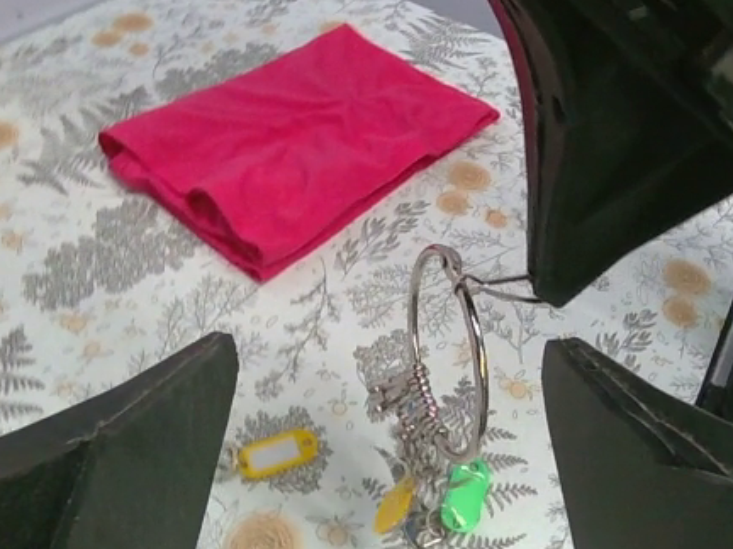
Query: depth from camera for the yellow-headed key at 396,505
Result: 37.1cm.
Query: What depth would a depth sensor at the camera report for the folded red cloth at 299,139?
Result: 56.5cm.
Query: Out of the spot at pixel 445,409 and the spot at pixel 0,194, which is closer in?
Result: The spot at pixel 445,409.
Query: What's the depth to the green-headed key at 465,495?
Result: 38.7cm.
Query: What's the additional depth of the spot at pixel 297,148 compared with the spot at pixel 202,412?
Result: 43.0cm.
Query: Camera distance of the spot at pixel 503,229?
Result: 54.6cm.
